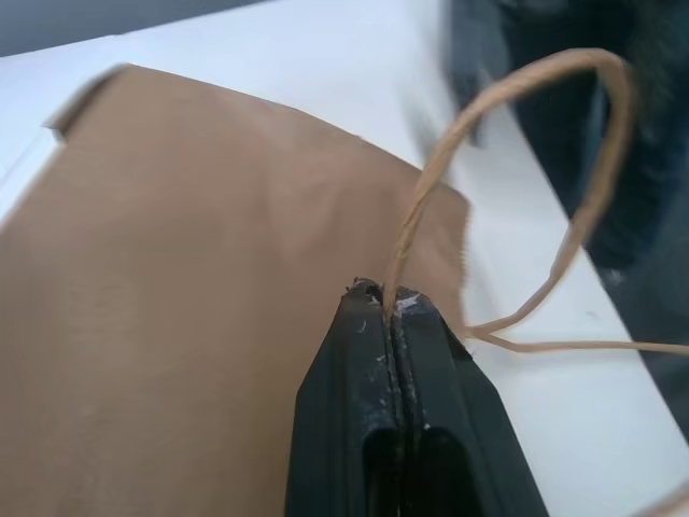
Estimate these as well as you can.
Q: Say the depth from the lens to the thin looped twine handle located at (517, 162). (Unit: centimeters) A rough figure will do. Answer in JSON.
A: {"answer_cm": 25}
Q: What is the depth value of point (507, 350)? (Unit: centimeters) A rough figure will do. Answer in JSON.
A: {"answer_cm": 17}
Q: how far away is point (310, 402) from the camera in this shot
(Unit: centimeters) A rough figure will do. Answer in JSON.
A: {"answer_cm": 6}
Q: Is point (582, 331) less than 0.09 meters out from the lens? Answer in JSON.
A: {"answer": false}
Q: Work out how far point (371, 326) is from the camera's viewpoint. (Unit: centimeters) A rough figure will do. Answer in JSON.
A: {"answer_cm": 7}
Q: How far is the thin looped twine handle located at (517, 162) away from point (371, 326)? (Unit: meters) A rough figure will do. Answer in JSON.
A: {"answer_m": 0.21}
